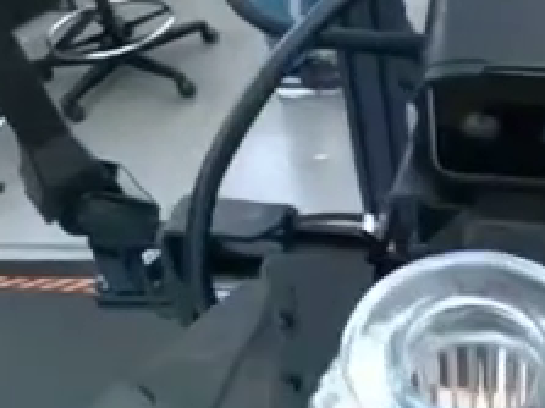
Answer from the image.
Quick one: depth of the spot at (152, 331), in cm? 185.5 cm.
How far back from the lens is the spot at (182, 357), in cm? 9.1 cm.
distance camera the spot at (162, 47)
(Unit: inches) 117.9 in.
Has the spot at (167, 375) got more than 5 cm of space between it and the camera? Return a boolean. True
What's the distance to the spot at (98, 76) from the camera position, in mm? 2820 mm.
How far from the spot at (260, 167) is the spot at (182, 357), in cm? 220.3 cm.
